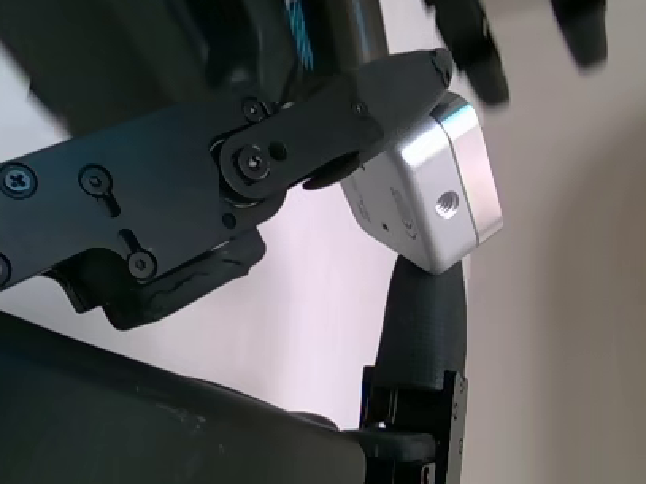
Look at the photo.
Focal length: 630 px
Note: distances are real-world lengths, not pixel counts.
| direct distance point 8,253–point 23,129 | 11 centimetres. |
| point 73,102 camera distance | 17 centimetres. |
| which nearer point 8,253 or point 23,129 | Point 8,253. |
